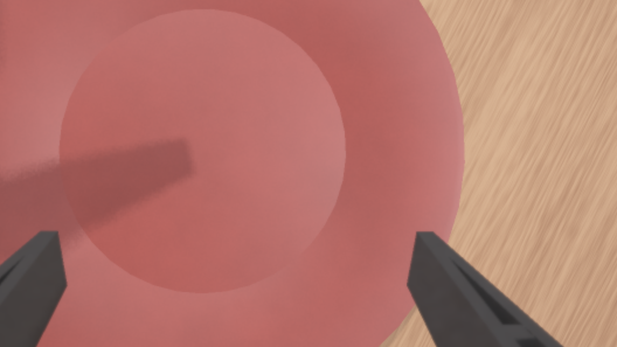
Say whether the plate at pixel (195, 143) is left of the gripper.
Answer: yes
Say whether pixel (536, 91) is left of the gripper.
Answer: no
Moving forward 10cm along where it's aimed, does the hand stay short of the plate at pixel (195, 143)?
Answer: no
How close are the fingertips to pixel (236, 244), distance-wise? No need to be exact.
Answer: 9cm
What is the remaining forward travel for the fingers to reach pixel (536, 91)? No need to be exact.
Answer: 10cm
